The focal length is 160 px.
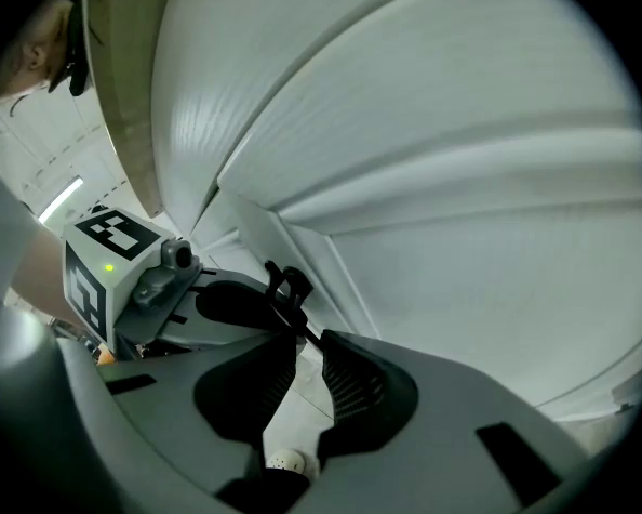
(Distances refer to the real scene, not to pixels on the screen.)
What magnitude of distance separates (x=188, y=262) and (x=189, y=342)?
2.99 inches

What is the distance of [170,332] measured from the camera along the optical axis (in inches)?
3.11

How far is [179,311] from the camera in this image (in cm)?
9.9

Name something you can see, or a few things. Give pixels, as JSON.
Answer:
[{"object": "white cabinet doors", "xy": [422, 263]}]

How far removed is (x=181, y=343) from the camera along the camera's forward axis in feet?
0.254

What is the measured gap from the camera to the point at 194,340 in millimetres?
84

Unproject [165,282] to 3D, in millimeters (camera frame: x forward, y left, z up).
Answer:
(97, 122, -22)

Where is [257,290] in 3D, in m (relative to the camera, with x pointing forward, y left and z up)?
(0.159, 0.065, -0.035)

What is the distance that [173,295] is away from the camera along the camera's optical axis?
10.4 centimetres

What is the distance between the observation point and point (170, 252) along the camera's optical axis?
10.7 cm

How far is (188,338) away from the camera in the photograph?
0.084 m

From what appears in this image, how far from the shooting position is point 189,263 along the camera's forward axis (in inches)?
4.92
